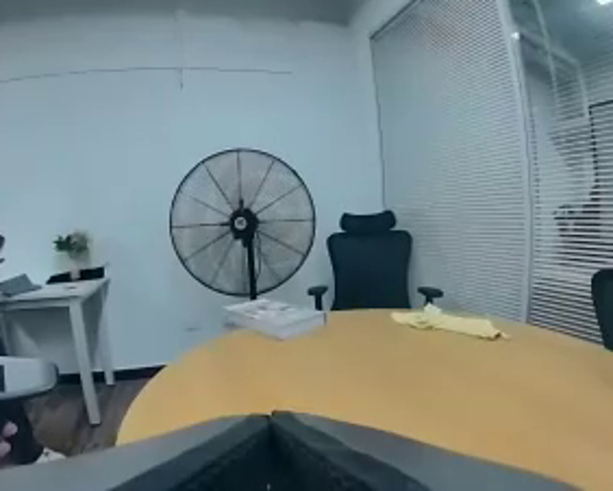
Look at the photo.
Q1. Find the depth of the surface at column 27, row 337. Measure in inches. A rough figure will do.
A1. About 68 in

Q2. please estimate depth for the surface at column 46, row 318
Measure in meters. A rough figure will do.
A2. About 1.77 m

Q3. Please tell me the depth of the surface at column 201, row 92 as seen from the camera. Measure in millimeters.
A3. About 2042 mm

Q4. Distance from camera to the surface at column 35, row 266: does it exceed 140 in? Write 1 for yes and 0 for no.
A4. 0

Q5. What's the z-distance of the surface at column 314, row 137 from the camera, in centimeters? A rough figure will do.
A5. About 229 cm

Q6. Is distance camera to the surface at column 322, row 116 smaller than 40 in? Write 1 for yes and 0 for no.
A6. 0

